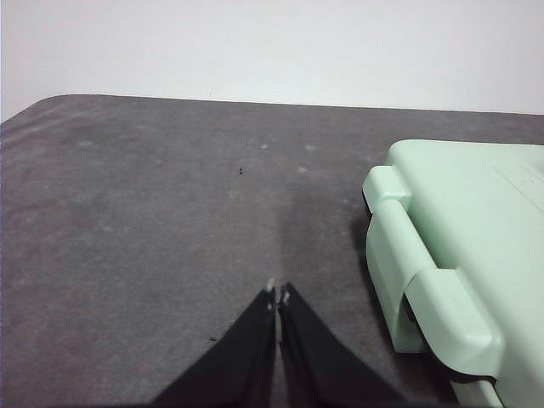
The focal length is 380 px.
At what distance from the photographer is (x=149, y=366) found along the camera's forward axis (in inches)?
9.26

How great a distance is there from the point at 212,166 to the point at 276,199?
0.10m

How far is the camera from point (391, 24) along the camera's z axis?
0.64 m

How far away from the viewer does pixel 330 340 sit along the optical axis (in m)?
0.09

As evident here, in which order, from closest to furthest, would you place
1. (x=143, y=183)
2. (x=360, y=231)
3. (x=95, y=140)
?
1. (x=360, y=231)
2. (x=143, y=183)
3. (x=95, y=140)

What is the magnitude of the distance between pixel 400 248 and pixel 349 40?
51.3 centimetres

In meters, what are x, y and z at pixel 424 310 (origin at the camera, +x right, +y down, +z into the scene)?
(0.074, 0.054, 0.196)

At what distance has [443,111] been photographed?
0.70 m

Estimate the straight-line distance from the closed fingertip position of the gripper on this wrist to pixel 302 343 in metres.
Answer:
0.04

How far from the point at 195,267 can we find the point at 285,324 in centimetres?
22.2

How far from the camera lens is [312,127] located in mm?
603

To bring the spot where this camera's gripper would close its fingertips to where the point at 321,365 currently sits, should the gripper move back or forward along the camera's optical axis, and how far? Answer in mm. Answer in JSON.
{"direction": "back", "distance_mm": 47}

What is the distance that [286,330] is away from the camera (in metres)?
0.10

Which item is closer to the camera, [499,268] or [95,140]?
[499,268]

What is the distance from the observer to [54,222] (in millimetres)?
353

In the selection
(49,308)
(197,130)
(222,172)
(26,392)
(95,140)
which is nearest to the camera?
(26,392)

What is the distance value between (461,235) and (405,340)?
2.92 inches

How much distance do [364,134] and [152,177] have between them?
31.9 cm

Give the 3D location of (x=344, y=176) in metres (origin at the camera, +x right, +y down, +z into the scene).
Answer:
(0.080, -0.034, 0.464)

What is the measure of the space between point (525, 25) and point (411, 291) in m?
0.65

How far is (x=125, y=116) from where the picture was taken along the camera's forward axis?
0.60 metres

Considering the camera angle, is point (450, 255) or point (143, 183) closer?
point (450, 255)

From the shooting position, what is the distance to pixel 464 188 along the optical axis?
27.0cm

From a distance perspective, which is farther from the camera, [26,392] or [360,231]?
[360,231]

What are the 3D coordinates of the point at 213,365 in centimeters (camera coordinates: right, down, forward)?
(-1.3, 3.2, 7.7)

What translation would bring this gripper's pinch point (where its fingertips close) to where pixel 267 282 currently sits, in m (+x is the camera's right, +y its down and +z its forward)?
(-0.010, 0.032, 0.179)

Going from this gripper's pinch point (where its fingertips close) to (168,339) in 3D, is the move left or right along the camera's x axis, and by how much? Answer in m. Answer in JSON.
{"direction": "left", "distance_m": 0.072}
